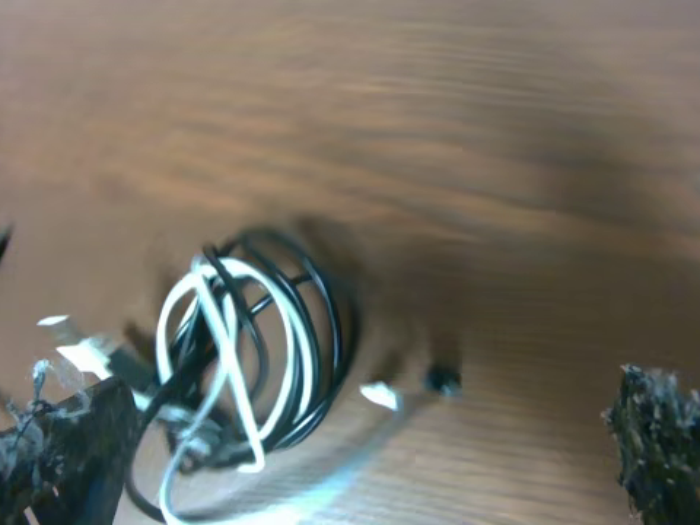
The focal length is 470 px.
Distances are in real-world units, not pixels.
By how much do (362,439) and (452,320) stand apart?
6.6 centimetres

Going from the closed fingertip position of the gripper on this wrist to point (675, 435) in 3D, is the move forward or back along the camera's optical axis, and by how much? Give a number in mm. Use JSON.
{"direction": "back", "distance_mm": 21}

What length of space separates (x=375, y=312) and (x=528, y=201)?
0.092 m

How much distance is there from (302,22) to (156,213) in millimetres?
138

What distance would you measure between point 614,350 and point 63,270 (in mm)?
270

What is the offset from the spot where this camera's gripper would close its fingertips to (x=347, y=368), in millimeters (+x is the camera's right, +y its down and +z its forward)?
(-4, 14, 120)

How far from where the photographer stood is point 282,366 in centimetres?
21.9

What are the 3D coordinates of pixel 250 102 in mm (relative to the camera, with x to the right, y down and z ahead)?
(-55, -89, 264)

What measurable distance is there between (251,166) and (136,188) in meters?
0.064

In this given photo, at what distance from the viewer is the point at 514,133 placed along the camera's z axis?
0.237m

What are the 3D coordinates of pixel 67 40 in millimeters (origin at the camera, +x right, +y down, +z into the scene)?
(-175, -138, 296)

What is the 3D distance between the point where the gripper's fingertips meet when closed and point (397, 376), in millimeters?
119

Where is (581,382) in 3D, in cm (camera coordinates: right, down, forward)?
(9.9, 5.2, 20.0)

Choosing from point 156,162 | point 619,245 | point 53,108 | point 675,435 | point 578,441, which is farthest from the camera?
point 53,108

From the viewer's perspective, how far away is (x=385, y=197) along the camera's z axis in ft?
0.776

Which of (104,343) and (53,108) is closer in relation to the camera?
(104,343)

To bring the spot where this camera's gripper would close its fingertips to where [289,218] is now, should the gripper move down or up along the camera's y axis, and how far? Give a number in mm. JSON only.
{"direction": "up", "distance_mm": 57}

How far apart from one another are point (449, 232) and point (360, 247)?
1.71 inches

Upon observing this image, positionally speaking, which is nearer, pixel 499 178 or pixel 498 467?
pixel 498 467

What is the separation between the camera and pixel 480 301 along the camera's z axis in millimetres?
216

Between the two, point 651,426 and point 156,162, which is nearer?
point 651,426

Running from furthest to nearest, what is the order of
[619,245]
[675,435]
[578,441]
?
[619,245]
[578,441]
[675,435]

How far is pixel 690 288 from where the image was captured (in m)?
0.205

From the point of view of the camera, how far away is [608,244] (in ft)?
0.706

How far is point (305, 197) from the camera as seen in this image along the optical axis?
0.243 metres

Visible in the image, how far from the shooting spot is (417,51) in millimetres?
259

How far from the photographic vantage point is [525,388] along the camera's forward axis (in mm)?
202
